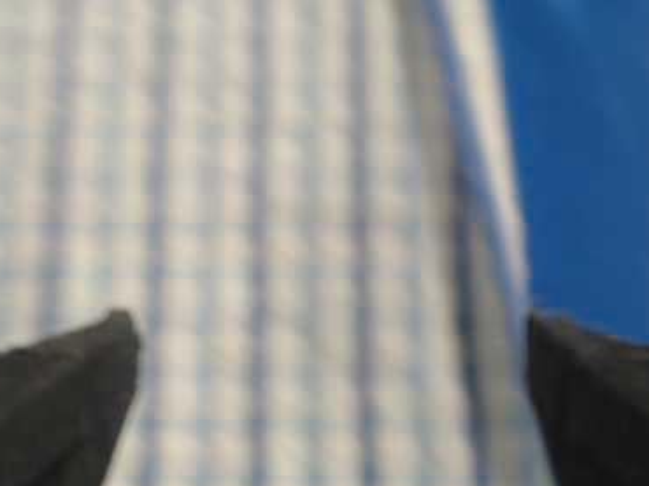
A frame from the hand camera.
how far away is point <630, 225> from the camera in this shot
Looks like 0.273 m.
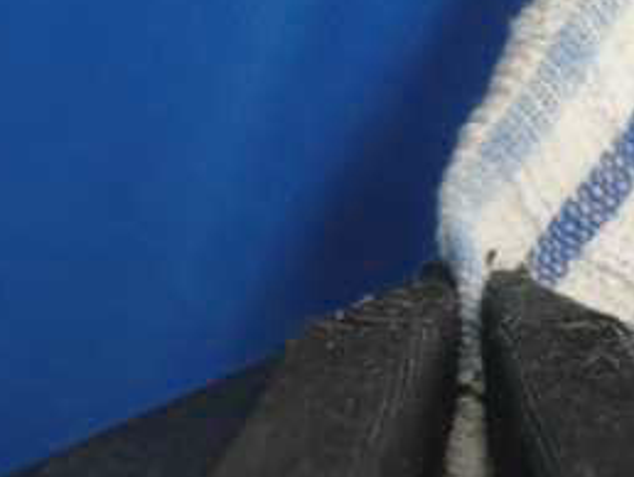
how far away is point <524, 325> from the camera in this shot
Looks like 0.135 m.
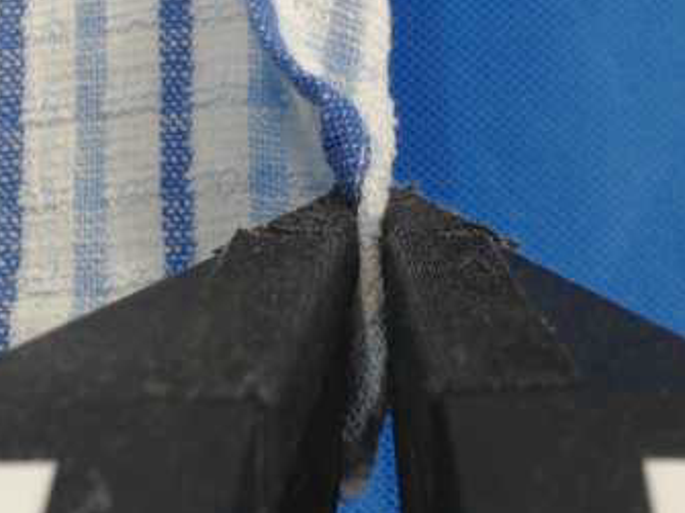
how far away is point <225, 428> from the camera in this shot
Looks like 0.085 m.
